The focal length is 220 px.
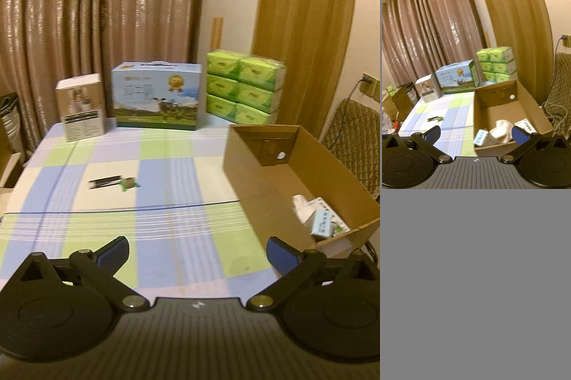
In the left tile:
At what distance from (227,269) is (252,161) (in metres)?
0.203

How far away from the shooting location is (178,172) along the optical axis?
553mm

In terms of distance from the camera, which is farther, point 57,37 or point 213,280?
point 57,37

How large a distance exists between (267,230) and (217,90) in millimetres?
578

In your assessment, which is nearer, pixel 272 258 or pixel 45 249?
pixel 272 258

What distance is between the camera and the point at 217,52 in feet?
2.195

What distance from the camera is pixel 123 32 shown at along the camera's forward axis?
114.7 centimetres

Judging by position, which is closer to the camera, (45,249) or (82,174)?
(45,249)

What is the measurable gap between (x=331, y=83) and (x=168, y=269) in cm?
106.5

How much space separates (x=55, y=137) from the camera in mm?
648

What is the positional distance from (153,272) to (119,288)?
0.306 metres

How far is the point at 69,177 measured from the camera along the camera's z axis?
1.671ft

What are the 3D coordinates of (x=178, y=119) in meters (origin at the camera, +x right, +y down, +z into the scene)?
(-0.038, -0.230, 0.686)

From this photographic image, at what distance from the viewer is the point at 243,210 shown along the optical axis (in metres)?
0.469

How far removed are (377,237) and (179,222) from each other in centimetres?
90.2

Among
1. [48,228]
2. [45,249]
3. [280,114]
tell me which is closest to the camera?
[45,249]

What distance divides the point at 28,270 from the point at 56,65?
5.551ft

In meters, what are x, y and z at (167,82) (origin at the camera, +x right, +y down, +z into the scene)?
(-0.071, -0.324, 0.601)

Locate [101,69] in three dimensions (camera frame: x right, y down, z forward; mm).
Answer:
(-630, -842, 1279)

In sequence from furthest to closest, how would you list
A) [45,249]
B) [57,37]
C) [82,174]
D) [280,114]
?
1. [57,37]
2. [280,114]
3. [82,174]
4. [45,249]

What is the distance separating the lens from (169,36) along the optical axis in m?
1.249

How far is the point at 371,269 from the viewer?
6.5 centimetres

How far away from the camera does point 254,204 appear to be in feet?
1.356
